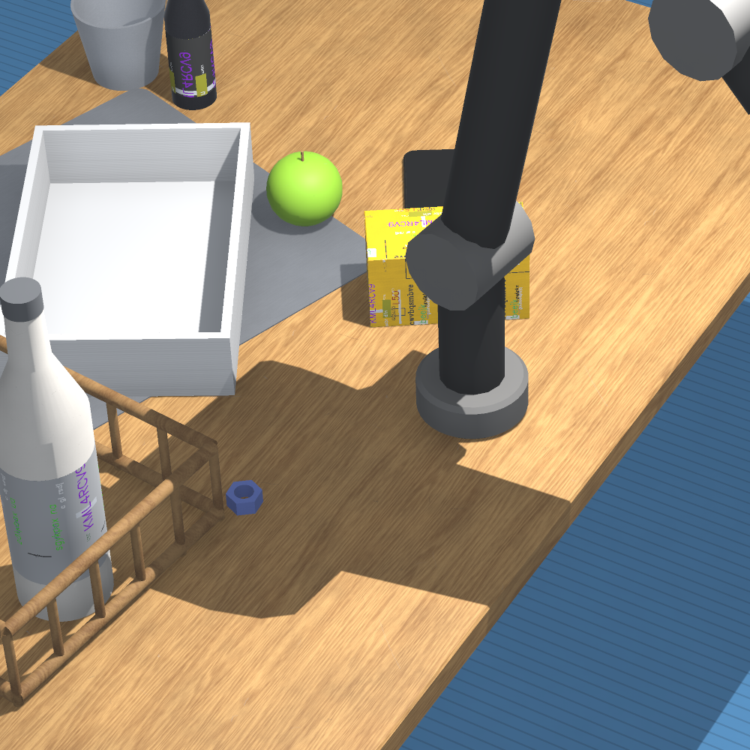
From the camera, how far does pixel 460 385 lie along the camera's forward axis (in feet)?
7.407

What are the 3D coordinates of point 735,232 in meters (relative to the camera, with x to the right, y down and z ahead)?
(0.323, -0.127, 2.467)

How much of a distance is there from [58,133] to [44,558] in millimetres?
559

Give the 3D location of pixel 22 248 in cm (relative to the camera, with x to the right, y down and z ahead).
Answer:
(-30.6, -11.0, 238.8)

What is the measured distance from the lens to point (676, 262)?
8.000 feet

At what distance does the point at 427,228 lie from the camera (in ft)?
7.113

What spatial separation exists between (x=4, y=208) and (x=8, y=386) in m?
0.555

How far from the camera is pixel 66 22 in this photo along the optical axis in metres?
4.002

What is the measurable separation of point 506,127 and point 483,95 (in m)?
0.032

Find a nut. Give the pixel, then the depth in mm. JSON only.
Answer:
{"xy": [244, 491], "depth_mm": 2226}

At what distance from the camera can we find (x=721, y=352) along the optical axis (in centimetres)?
340.5

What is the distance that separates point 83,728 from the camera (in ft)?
6.721

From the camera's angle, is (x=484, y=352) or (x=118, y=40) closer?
(x=484, y=352)

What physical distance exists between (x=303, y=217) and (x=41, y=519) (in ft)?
1.672

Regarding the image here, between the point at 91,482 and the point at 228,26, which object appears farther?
the point at 228,26

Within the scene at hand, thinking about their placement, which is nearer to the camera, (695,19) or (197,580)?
(695,19)

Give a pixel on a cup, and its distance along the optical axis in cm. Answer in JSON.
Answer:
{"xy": [121, 40], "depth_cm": 261.2}

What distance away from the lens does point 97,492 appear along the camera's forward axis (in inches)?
81.81

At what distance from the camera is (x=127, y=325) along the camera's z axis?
239.2cm
